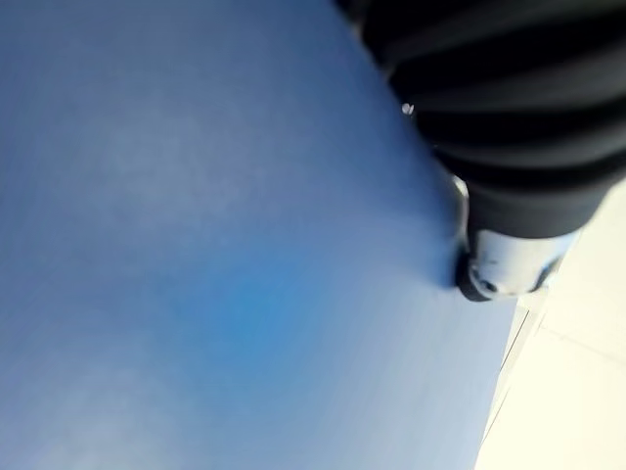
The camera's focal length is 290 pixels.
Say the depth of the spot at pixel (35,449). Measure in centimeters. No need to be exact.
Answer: The range from the camera to the spot at pixel (35,449) is 3 centimeters.
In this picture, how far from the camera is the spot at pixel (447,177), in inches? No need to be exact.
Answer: The spot at pixel (447,177) sits 4 inches from the camera.
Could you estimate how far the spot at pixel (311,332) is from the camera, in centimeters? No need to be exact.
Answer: From the viewpoint of this photo, the spot at pixel (311,332) is 6 centimeters away.
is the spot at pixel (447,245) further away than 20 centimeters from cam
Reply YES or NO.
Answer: NO
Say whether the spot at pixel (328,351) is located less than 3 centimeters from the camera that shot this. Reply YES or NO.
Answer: NO
